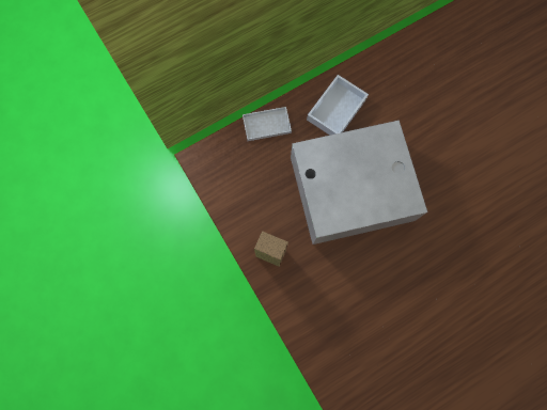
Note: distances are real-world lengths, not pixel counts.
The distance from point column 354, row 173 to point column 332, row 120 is 14 cm.
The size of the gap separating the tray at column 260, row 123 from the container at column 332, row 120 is 3 cm.
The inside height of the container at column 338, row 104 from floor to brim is 2 cm.
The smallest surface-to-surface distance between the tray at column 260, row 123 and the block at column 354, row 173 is 4 cm.
